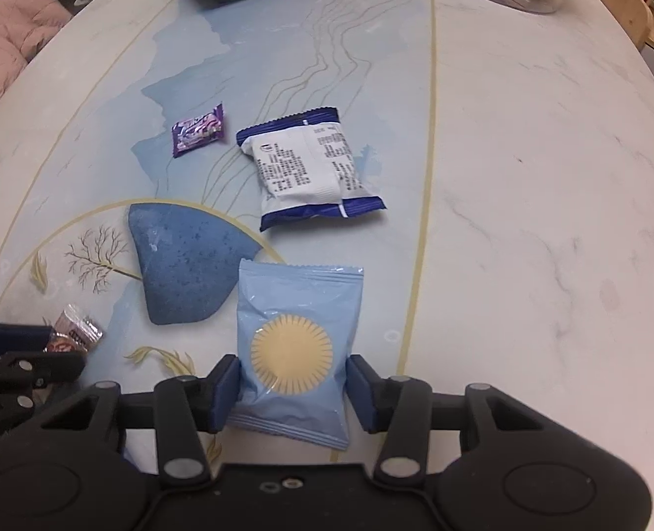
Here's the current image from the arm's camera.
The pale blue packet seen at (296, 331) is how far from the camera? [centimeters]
14.4 cm
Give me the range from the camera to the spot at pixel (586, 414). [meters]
0.156 m
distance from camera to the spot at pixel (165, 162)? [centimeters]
22.0 cm
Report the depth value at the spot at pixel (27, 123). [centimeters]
25.1 cm
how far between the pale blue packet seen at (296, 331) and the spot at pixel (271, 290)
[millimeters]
20 mm
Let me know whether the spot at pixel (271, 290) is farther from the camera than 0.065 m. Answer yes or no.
yes
